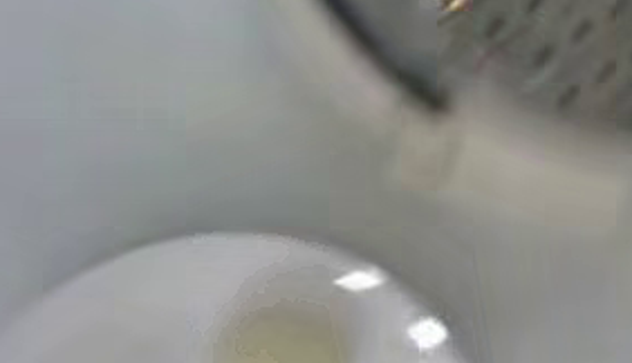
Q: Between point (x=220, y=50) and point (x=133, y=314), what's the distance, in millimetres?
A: 159 mm
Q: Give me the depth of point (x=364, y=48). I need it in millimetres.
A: 312 mm
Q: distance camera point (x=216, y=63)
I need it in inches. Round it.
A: 18 in
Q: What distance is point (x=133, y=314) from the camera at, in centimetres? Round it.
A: 43 cm
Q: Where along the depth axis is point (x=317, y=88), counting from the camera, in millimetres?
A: 470 mm
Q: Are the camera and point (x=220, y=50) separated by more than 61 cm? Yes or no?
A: No
